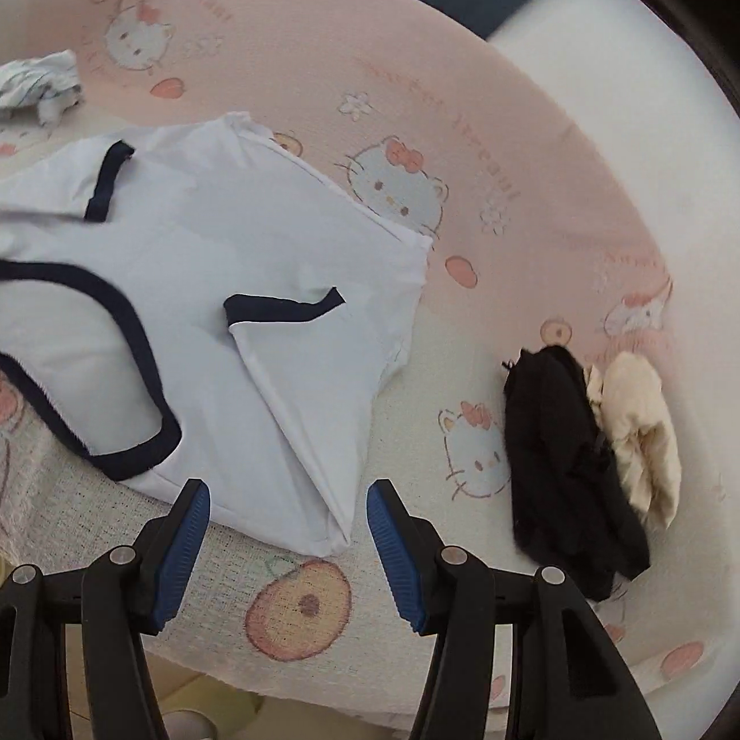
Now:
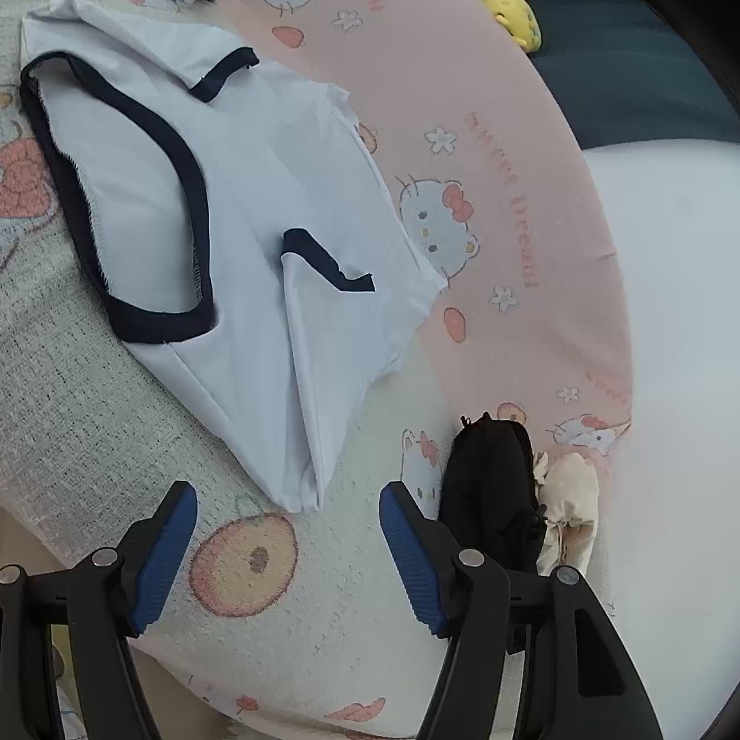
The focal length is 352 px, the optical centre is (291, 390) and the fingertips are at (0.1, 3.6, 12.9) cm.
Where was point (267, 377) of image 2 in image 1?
[257, 447]
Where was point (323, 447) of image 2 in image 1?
[334, 485]
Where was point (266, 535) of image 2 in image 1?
[309, 582]
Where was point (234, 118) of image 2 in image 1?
[137, 217]
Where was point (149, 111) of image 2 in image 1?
[56, 265]
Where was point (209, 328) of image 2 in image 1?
[179, 439]
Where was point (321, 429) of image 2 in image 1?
[326, 470]
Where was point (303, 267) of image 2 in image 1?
[254, 328]
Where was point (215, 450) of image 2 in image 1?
[231, 533]
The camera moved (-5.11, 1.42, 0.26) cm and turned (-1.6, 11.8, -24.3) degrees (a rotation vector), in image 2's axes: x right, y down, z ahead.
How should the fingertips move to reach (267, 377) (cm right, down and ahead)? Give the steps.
In image 1: (257, 447)
Lens distortion: small
With the camera's turn undone = (257, 447) rotated by (1.6, -11.8, 24.3) degrees = (164, 404)
Disparity in x = 164 - 267 = -103 px
Pixels from centre = 164 - 291 = -127 px
Depth = (focal length * move right - pixels from centre * move ahead) / disparity = (352 * (-5.11) - (-127) * 0.26) / (-103) = (-1798.72 - (-33.02)) / (-103) = -1765.7 / (-103) = 17.1 cm
Right of the camera = (x - centre x) * depth / focal length = (267 - 291) * 17.1 / 352 = -1.2 cm
Down from the camera = (y - centre y) * depth / focal length = (377 - 390) * 17.1 / 352 = -0.6 cm
From the fingertips = (right, down, depth) - fingertips = (-1.2, -0.6, 17.1) - (0.1, 3.6, 12.9) = (-1.3, -4.2, 4.2) cm
Between the fingers? no
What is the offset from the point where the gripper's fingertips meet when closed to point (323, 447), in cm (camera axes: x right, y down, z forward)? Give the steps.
In image 1: (334, 485)
Lens distortion: small
With the camera's turn undone = (334, 485) rotated by (1.6, -11.8, 24.3) degrees = (222, 470)
Disparity in x = 222 - 323 = -101 px
Pixels from centre = 222 - 291 = -69 px
Depth = (focal length * move right - pixels from centre * move ahead) / disparity = (352 * (-5.11) - (-69) * 0.26) / (-101) = (-1798.72 - (-17.94)) / (-101) = -1780.78 / (-101) = 17.6 cm
Right of the camera = (x - centre x) * depth / focal length = (323 - 291) * 17.6 / 352 = 1.6 cm
Down from the camera = (y - centre y) * depth / focal length = (447 - 390) * 17.6 / 352 = 2.9 cm
From the fingertips = (right, down, depth) - fingertips = (1.6, 2.9, 17.6) - (0.1, 3.6, 12.9) = (1.5, -0.7, 4.7) cm
Between the fingers? no
